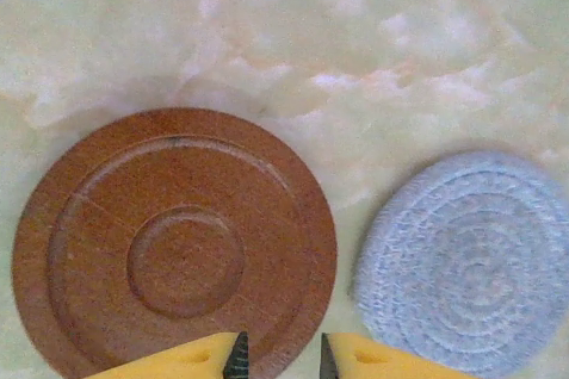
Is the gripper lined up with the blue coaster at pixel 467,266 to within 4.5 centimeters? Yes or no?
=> No
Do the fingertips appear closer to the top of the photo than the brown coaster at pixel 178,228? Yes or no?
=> No
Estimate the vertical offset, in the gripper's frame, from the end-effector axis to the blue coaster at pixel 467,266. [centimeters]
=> Down: 5.5 centimeters
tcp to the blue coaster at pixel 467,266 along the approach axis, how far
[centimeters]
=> 8.6 centimeters
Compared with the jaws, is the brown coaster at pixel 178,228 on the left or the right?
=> Left
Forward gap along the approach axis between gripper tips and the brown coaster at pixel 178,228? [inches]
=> 2.4 inches
